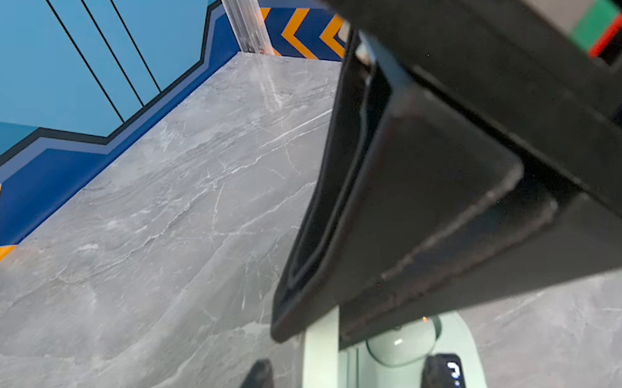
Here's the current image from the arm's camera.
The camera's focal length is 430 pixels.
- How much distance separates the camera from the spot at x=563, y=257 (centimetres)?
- 7.3 centimetres.
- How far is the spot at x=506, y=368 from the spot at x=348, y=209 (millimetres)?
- 282 millimetres.
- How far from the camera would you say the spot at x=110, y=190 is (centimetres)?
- 56.5 centimetres.
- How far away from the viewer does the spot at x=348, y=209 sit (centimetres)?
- 7.5 centimetres.
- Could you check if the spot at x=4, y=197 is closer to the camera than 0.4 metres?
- No.
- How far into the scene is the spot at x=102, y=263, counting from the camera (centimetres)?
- 48.1 centimetres.
